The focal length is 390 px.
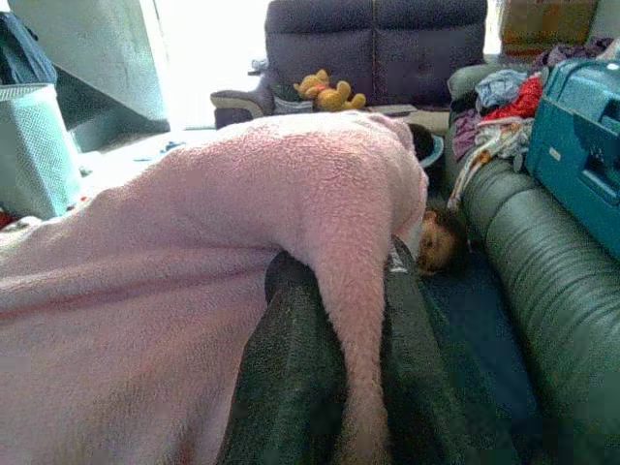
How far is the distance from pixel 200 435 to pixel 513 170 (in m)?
1.007

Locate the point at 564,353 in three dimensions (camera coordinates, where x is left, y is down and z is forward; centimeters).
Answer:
(-37.9, 18.3, 58.5)

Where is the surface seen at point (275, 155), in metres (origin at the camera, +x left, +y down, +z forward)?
(0.007, -0.016, 0.082)

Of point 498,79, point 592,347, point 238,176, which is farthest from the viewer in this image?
point 498,79

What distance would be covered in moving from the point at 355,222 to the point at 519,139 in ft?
3.391

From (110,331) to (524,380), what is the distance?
0.753 meters

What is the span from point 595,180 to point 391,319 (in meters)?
0.733

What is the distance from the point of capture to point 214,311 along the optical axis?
10.1 cm

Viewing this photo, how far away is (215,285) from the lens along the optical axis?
0.342 feet

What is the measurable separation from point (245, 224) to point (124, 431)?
2.01 inches

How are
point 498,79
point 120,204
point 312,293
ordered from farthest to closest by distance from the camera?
point 498,79, point 120,204, point 312,293

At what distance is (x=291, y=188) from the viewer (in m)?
0.076

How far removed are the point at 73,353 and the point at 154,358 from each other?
0.024 metres

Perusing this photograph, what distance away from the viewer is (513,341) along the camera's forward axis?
2.447 feet

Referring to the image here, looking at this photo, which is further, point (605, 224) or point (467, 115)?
point (467, 115)

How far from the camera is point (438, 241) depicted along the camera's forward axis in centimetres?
89.5

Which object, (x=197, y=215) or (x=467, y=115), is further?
(x=467, y=115)

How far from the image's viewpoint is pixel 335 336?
0.061 meters

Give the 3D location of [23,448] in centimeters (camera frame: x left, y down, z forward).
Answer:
(6.2, 4.7, 8.6)

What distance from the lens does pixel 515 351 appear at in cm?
73.0

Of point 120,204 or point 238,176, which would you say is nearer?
point 238,176

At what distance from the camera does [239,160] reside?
8.9 cm

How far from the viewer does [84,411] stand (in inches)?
3.40
